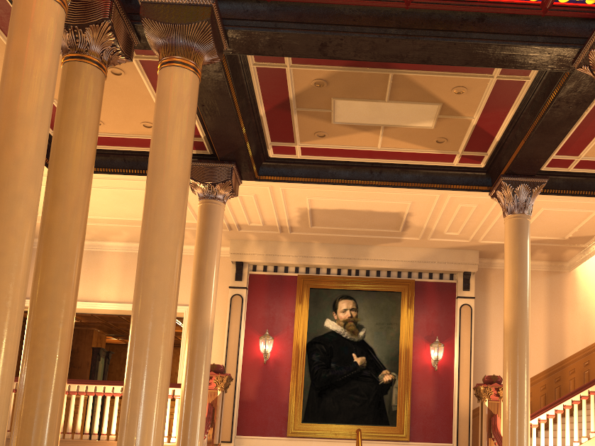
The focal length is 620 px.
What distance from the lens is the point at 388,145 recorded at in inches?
339

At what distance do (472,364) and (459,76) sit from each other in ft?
24.1

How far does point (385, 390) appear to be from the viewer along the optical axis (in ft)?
40.8

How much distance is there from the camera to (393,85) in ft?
23.9

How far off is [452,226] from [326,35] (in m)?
6.49

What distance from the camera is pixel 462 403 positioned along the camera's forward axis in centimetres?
1215

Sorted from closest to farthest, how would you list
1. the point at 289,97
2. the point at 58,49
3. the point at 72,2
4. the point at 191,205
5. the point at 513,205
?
the point at 58,49 < the point at 72,2 < the point at 289,97 < the point at 513,205 < the point at 191,205

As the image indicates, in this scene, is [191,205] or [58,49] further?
[191,205]

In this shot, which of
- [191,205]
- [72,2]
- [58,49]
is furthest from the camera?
[191,205]

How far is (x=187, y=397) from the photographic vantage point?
783cm

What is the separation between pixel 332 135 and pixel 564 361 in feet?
26.0

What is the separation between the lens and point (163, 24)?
5.70 meters

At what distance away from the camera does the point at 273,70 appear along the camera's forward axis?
284 inches

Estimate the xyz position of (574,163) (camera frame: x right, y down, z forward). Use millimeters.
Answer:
(3868, -843, 8653)

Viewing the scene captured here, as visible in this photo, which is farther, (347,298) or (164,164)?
(347,298)

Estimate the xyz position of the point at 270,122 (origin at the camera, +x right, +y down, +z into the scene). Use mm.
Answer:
(-348, -1250, 8297)

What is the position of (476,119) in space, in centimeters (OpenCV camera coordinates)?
(219, -126, 776)

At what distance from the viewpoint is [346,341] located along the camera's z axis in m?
12.8

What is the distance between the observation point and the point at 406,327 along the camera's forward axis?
42.0 feet

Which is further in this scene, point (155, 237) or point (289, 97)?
point (289, 97)

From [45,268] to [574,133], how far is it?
20.9ft

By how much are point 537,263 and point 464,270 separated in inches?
73.8

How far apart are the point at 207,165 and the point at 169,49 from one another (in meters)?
3.07
